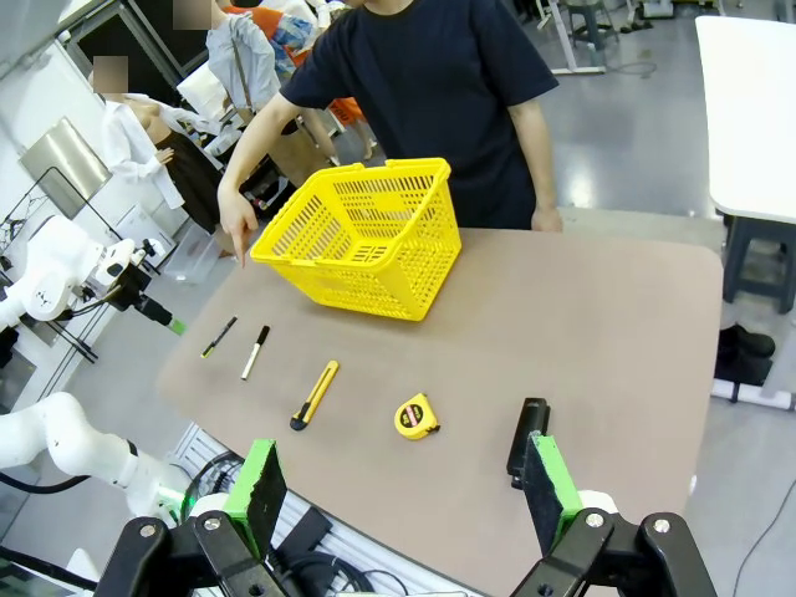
### When pixel columns are numbered from the left, which object has the smaller column index, the tape measure at pixel <416, 422> or the pen at pixel <264, 335>?
the pen

### Along the image's horizontal, which way should someone push the pen at pixel <264, 335> to move it toward the tape measure at pixel <416, 422>, right or left?
right

### If held right in front of the wrist camera, which would block more of the view, the basket at pixel <366, 239> or the tape measure at pixel <416, 422>?
the basket

### Should the photographer's focus distance for the tape measure at pixel <416, 422> be set farther or nearer compared with that for the pen at pixel <264, 335>?
nearer

### Would the pen at pixel <264, 335> need a longer hook than the tape measure at pixel <416, 422> to pull it in to the camera?
yes

### Suppose the robot's fingers can barely span the tape measure at pixel <416, 422>. Would they span the basket at pixel <366, 239>?
no

